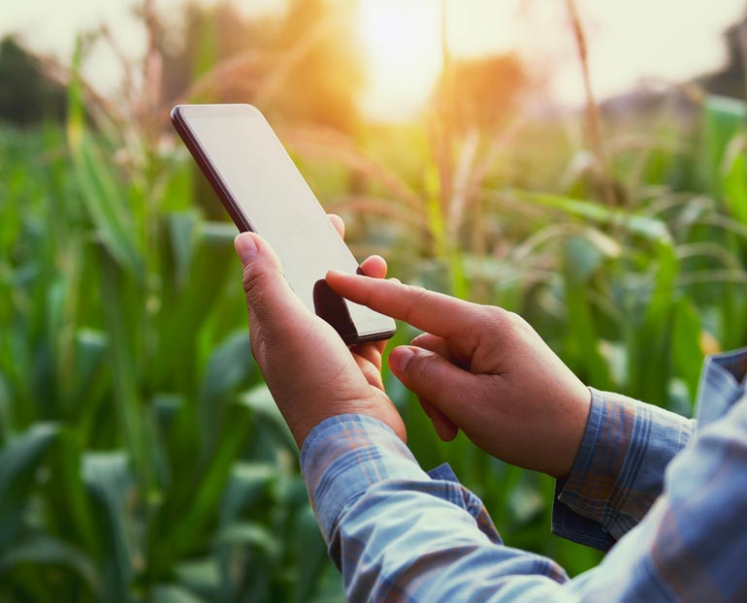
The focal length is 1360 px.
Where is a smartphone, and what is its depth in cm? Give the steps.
Pixel: (276, 209)
Opposite edges: (200, 105), (374, 339)
Apparent size = sqrt((374 - 200)^2 + (339 - 105)^2) = 292 px
Real size ≈ 13.5 cm
Distance = focal length * real size / apparent size = 1360 * 13.5 / 292 = 62.9 cm
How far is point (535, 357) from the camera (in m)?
0.56
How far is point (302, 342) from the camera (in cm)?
53.5
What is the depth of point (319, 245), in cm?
63.5
